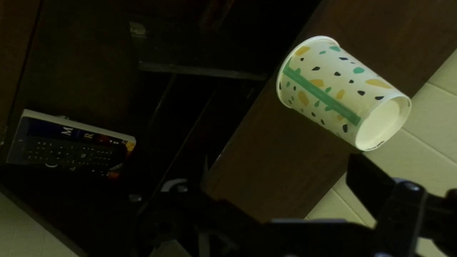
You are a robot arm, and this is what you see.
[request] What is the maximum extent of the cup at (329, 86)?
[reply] Approximately 12.8 centimeters.
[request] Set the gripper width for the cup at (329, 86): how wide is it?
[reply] It measures about 6.7 centimeters.
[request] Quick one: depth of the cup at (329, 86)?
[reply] 24.2 centimeters, roughly.
